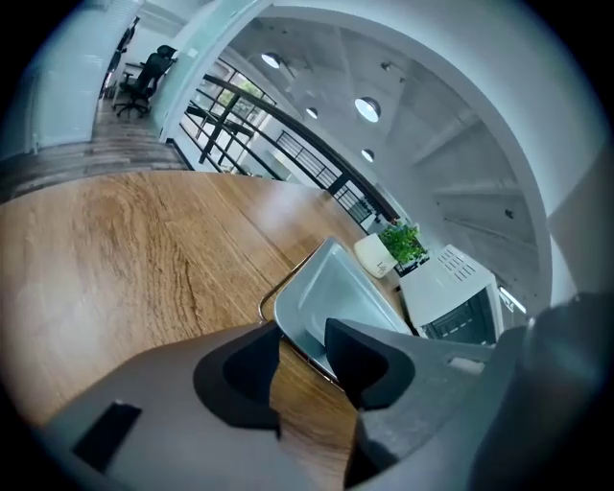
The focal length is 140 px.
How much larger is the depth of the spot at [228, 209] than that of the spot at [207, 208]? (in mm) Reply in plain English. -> Approximately 22mm.
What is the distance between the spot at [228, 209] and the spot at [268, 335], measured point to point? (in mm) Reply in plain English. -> The distance is about 141mm.
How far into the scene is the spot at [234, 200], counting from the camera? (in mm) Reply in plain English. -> Roughly 171mm.
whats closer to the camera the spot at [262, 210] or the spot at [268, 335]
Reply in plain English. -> The spot at [268, 335] is closer.
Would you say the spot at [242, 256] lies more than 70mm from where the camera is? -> Yep.
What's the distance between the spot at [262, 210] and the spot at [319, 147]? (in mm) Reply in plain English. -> It comes to 937mm.
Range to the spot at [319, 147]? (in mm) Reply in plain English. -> Looks like 874mm.
